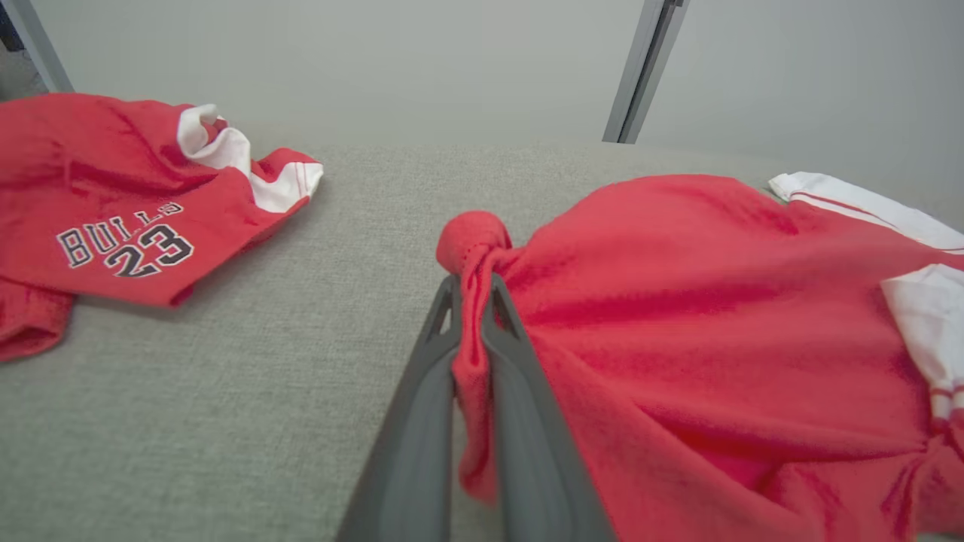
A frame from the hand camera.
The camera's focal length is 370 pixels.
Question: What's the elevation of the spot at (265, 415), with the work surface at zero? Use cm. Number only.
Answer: 0.0

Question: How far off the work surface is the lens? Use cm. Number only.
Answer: 14.4

